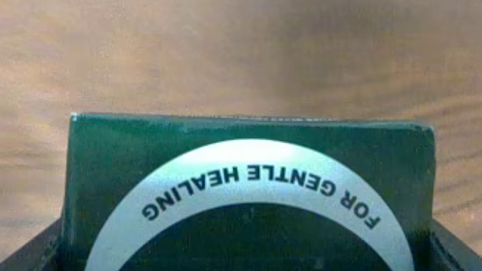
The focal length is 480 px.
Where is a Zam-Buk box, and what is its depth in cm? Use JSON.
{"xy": [245, 231], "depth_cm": 7.4}
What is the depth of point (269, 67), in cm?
27.3
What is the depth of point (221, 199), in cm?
7.5
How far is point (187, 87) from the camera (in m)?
0.268
